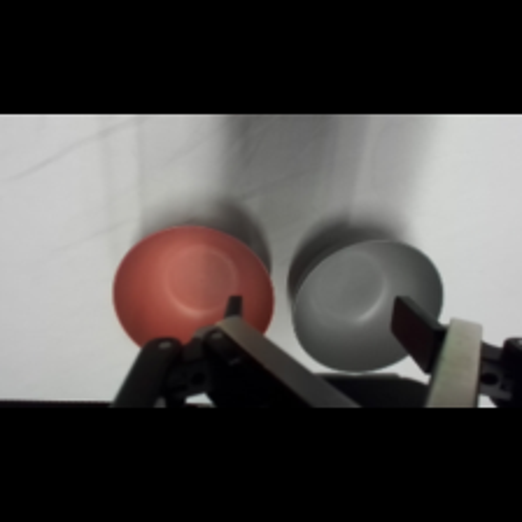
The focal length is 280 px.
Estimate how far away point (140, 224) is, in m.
0.333
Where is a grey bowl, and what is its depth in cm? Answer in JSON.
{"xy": [367, 294], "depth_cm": 37.9}
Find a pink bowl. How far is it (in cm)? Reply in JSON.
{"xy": [192, 287], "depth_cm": 36.1}
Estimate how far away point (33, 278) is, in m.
0.347
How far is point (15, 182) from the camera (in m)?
0.308
